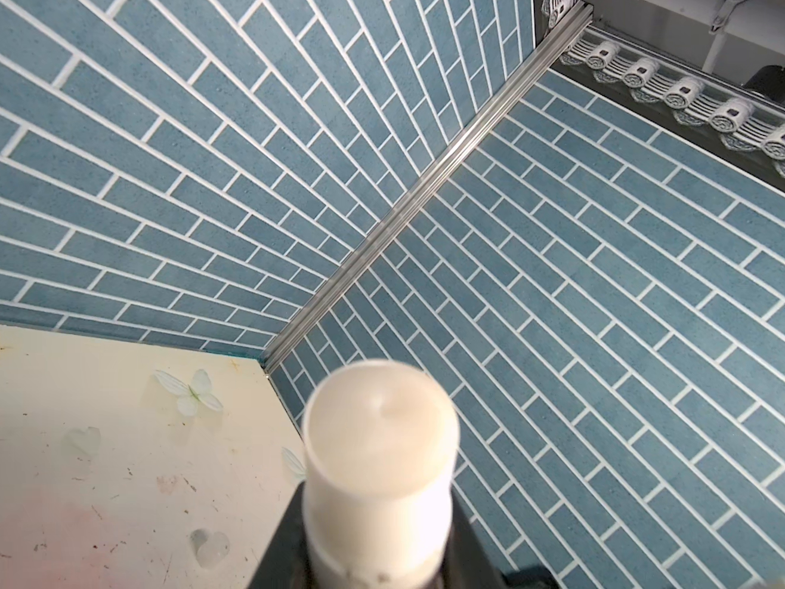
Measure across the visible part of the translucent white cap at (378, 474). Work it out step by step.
True span ≈ 2.0 cm
Edges: (306, 474), (451, 474)
Apparent span = 451 - 306 = 145 px
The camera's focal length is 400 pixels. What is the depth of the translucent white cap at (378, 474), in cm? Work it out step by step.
Depth = focal length × true span / apparent span = 400 × 2.0 / 145 = 5.5 cm
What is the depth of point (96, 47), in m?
0.381
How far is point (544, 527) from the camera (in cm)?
61.7
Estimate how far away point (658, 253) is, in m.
0.646
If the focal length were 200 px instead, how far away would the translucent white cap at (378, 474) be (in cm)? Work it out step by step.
Depth = focal length × true span / apparent span = 200 × 2.0 / 145 = 2.8 cm
